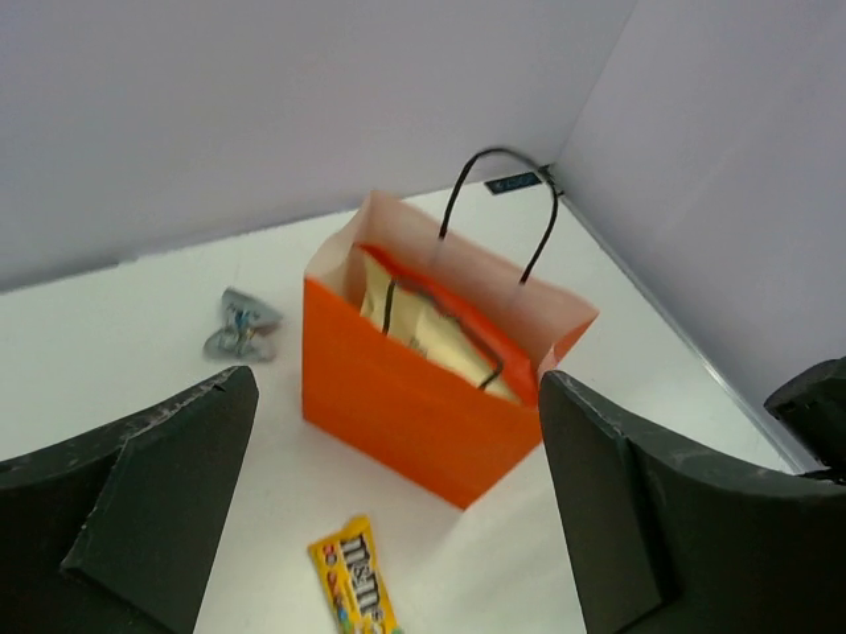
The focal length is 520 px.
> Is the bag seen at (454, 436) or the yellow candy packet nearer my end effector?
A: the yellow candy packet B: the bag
B
